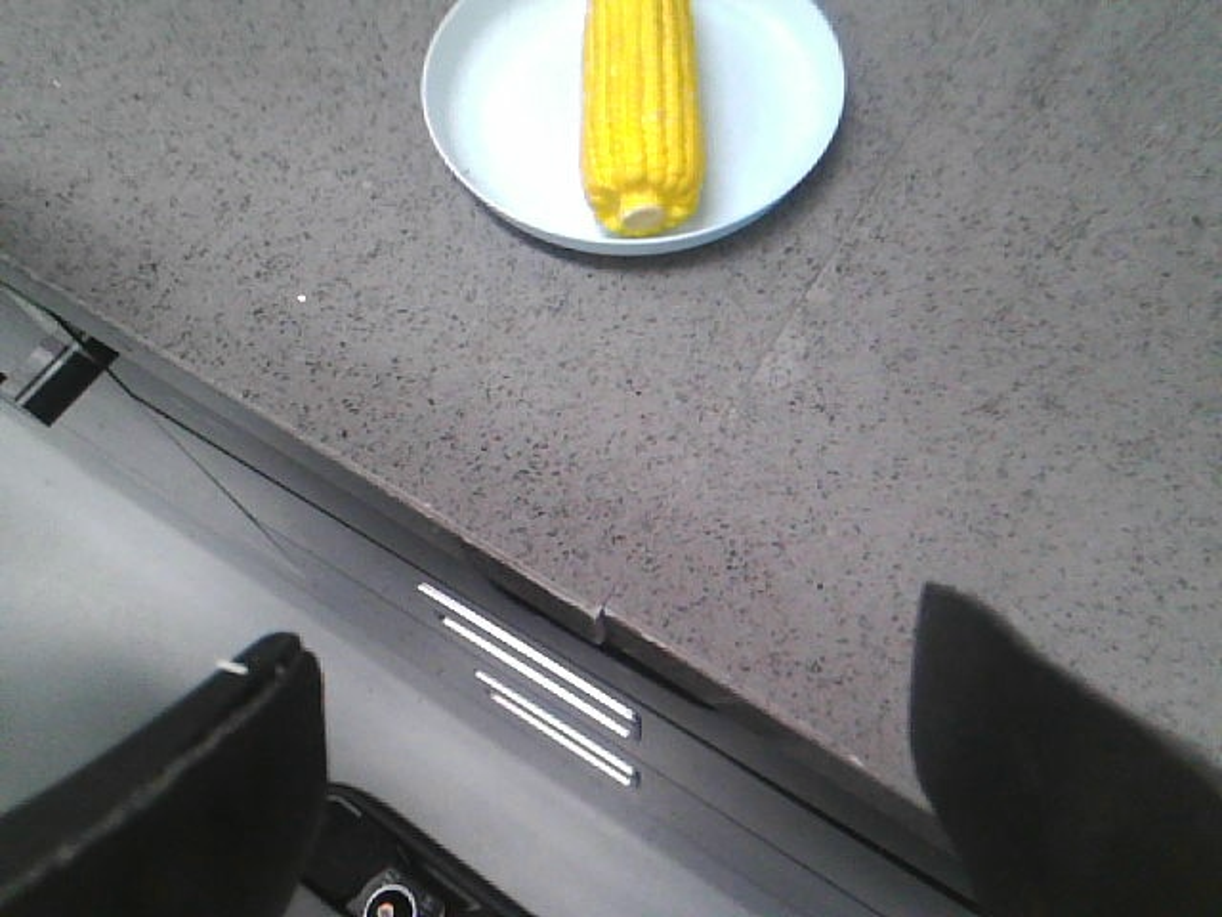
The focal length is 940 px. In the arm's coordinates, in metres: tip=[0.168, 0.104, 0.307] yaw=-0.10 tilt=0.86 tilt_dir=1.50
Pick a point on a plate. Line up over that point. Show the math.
Plate: pixel (503, 65)
Where the gripper would land: (652, 855)
Error right in the picture ≈ -0.058 m
Error up in the picture ≈ 0.338 m
Picture right, in the arm's axes = (cos(yaw), sin(yaw)) = (cos(-0.10), sin(-0.10)) = (0.995, -0.100)
Picture up, in the arm's axes = (-sin(yaw), cos(yaw)) = (0.100, 0.995)
Move = error right * picture right + error up * picture up = -0.058 * (0.995, -0.100) + 0.338 * (0.100, 0.995) = (-0.024, 0.342) m
Goal = tip + move = (0.168, 0.104) + (-0.024, 0.342) = (0.144, 0.446) m
Length of the move = sqrt((-0.024)^2 + 0.342^2) = 0.343 m
Lined up already (within 0.02 m)? 0.343 >= 0.02, so no
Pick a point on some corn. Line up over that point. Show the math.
Corn: pixel (642, 134)
Where the gripper would land: (652, 855)
Error right in the picture ≈ 0.005 m
Error up in the picture ≈ 0.248 m
Picture right, in the arm's axes = (cos(yaw), sin(yaw)) = (cos(-0.10), sin(-0.10)) = (0.995, -0.100)
Picture up, in the arm's axes = (-sin(yaw), cos(yaw)) = (0.100, 0.995)
Move = error right * picture right + error up * picture up = 0.005 * (0.995, -0.100) + 0.248 * (0.100, 0.995) = (0.030, 0.246) m
Goal = tip + move = (0.168, 0.104) + (0.030, 0.246) = (0.198, 0.350) m
Length of the move = sqrt(0.030^2 + 0.246^2) = 0.248 m
Lined up already (within 0.02 m)? 0.248 >= 0.02, so no
